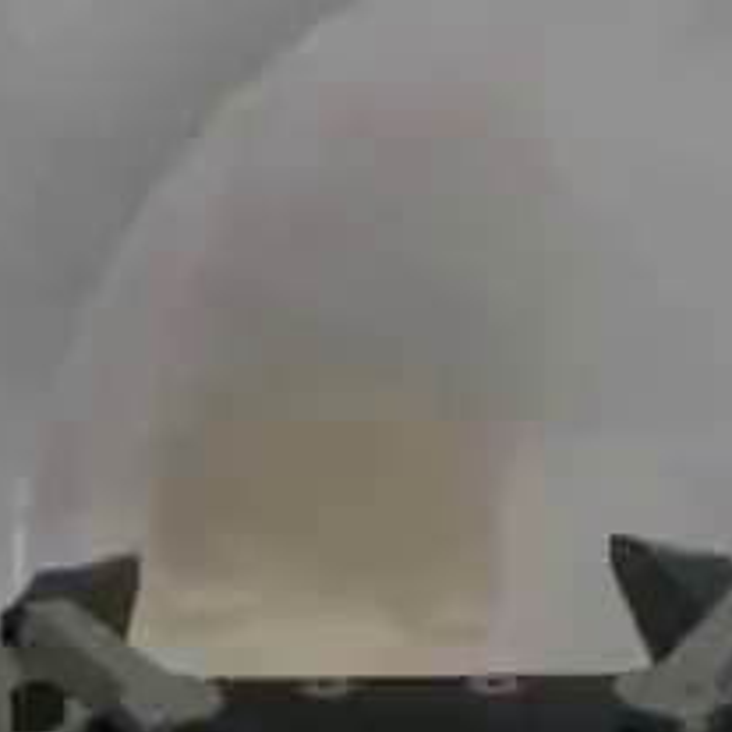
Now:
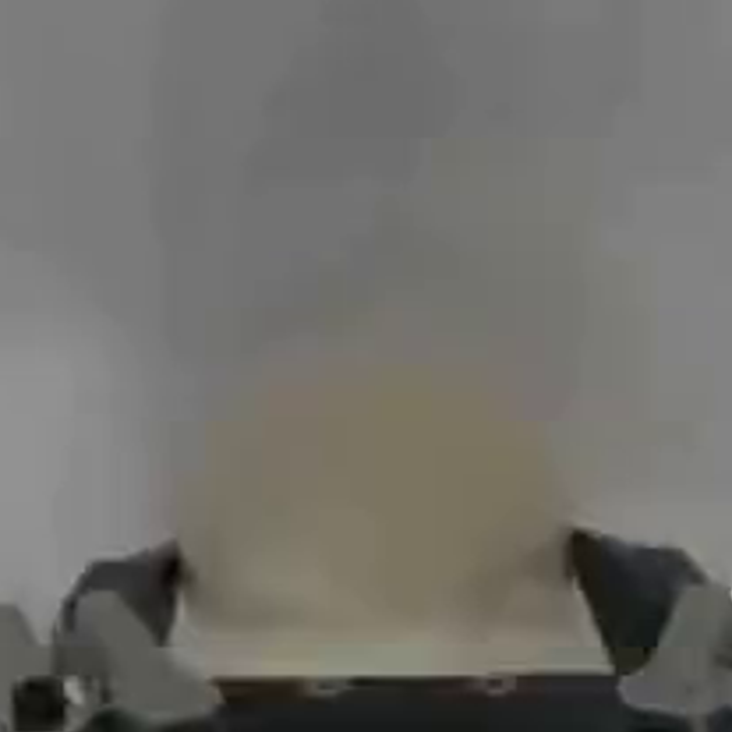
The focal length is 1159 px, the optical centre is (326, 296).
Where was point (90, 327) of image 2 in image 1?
out of view
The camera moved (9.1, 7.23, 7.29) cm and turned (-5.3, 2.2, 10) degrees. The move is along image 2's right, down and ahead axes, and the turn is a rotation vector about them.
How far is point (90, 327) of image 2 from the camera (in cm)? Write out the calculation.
In image 1: out of view, so can't triangulate
Depth by eye ≈ 21.9 cm
